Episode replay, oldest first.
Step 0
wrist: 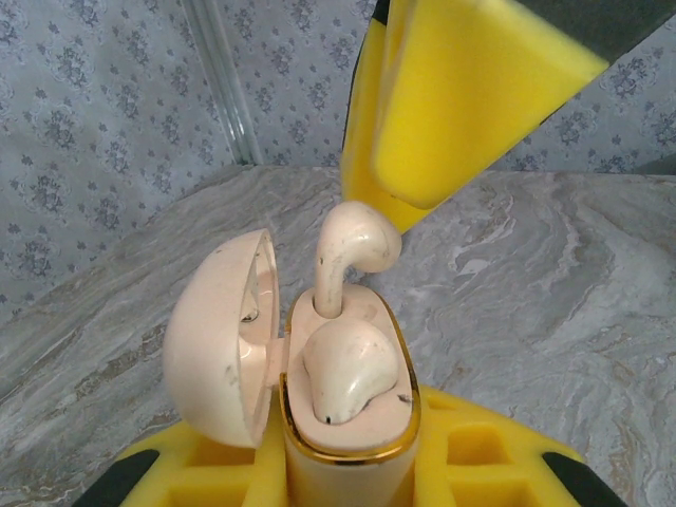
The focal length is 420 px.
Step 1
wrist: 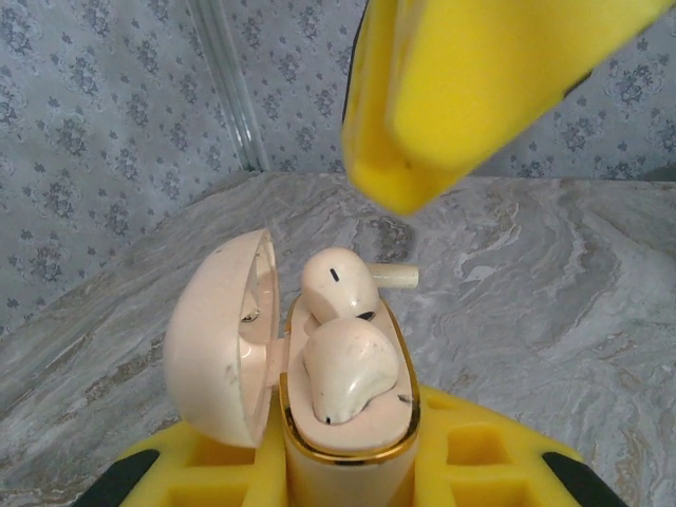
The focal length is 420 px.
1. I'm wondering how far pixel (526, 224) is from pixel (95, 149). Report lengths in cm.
59
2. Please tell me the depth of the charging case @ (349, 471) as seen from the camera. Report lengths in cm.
5
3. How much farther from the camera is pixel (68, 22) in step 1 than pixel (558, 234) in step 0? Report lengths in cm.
10
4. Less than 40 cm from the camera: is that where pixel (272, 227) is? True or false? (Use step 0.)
False
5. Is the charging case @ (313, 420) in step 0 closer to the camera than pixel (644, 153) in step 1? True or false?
True
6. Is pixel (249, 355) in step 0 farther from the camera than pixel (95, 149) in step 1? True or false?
False
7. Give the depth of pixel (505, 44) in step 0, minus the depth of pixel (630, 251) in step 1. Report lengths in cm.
-35
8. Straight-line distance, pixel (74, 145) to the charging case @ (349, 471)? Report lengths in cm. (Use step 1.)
65
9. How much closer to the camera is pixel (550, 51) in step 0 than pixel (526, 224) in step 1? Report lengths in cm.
42
